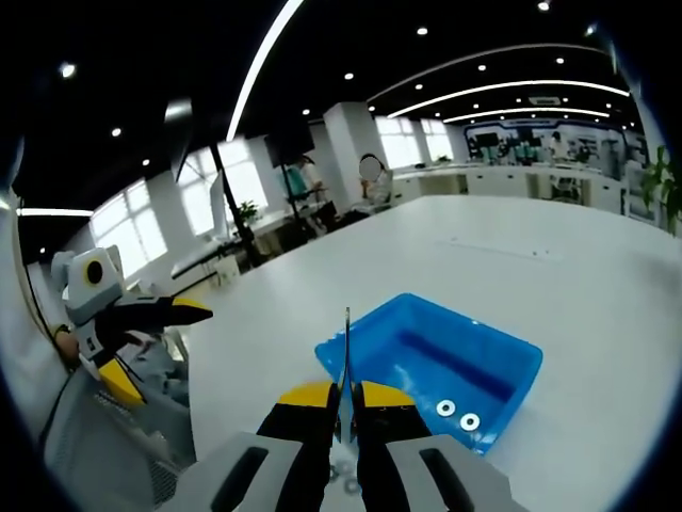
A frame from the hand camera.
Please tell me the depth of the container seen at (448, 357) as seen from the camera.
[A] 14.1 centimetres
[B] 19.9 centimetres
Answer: B
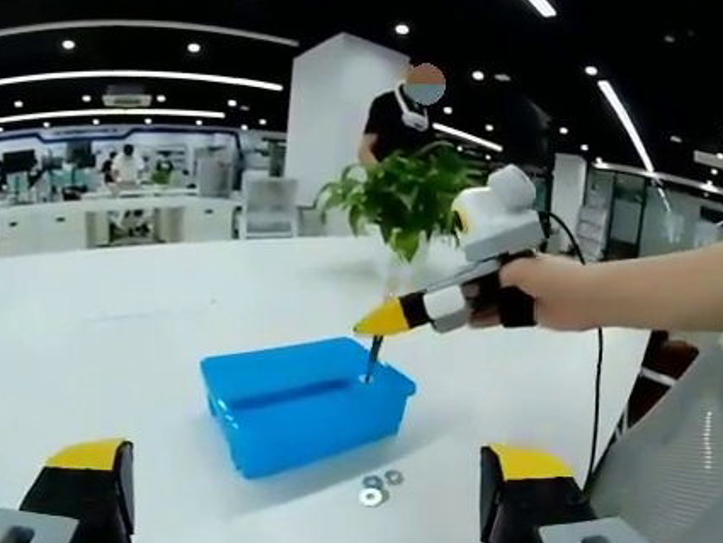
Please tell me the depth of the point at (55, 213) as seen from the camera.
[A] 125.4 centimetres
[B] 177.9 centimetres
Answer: B
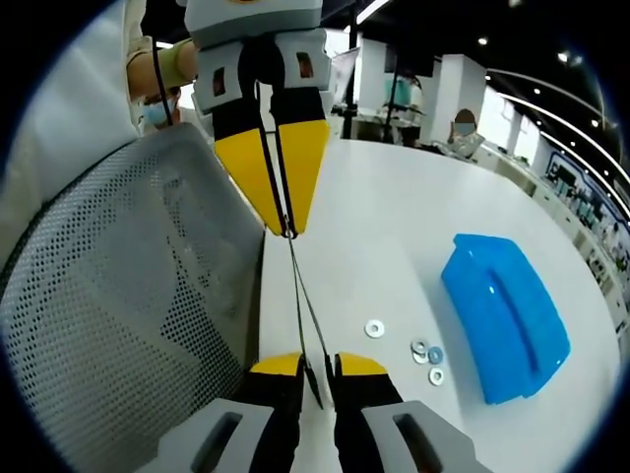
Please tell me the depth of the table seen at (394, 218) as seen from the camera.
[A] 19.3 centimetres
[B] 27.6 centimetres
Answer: B
